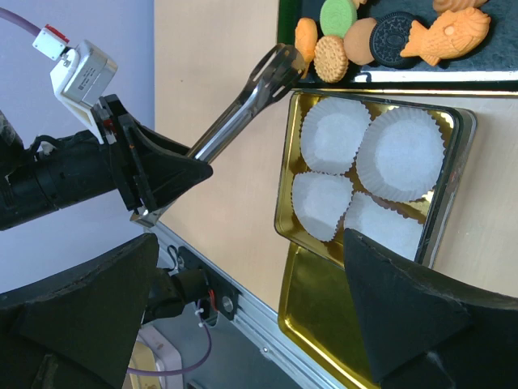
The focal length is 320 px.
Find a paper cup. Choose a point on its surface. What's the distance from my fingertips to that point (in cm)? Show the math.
Where the fingertips would meet: pixel (249, 238), depth ≈ 14.9 cm
Paper cup: pixel (335, 125), depth ≈ 36.3 cm
Forward = object depth − fingertip depth = 36.3 − 14.9 = 21.4 cm
Right of the fingertips ≈ 9.0 cm
Down from the fingertips ≈ -10.0 cm
Total distance = √(forward² + right² + down²) = √(21.4² + 9.0² + (-10.0)²) = 25.3 cm
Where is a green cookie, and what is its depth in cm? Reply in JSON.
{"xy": [338, 15], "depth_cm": 32.3}
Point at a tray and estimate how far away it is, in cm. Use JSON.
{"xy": [457, 123], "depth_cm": 23.9}
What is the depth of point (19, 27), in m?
0.551
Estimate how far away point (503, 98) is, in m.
0.252
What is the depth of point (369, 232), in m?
0.335
